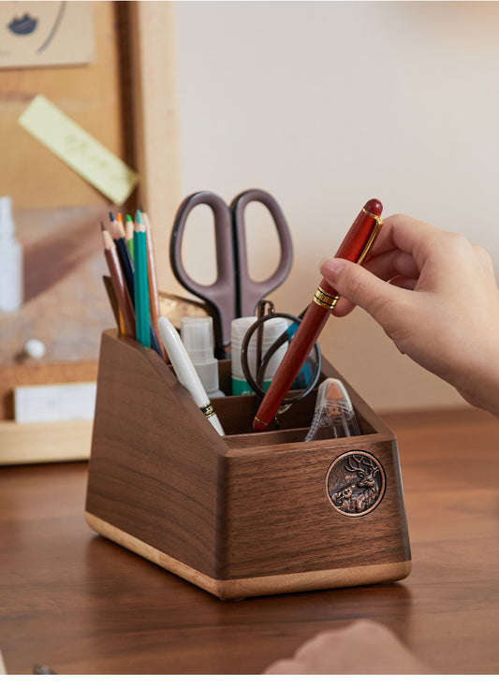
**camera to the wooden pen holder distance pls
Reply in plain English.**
About 62.6 cm.

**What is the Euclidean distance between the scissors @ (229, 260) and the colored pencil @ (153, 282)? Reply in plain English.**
approx 6.3 cm

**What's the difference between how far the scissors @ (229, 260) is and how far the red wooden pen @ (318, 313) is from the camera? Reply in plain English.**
12.2 cm.

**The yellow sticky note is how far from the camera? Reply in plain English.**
Depth: 88.4 cm.

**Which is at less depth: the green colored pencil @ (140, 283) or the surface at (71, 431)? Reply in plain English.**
Looks like the green colored pencil @ (140, 283).

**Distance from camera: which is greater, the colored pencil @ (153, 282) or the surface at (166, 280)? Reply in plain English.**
I'd go with the surface at (166, 280).

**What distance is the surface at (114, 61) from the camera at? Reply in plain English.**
Maybe 88.5 cm.

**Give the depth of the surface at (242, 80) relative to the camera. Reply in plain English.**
Approximately 95.7 cm.

